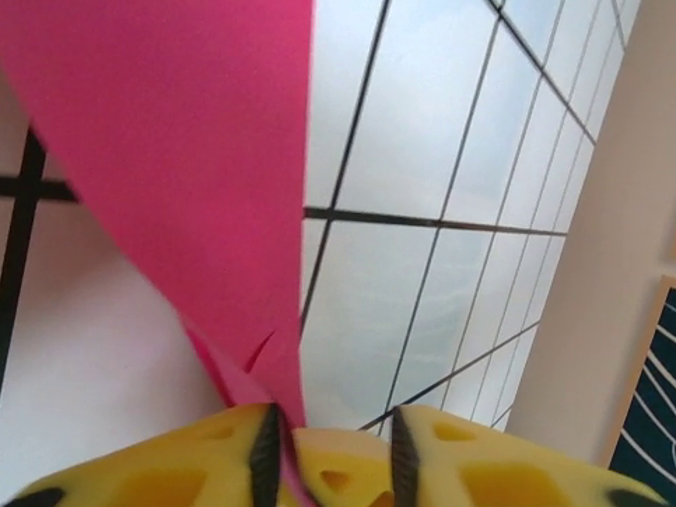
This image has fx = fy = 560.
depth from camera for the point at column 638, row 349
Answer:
64.6 centimetres
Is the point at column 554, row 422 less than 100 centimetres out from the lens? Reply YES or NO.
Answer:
YES
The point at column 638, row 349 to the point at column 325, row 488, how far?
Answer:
63.1 centimetres
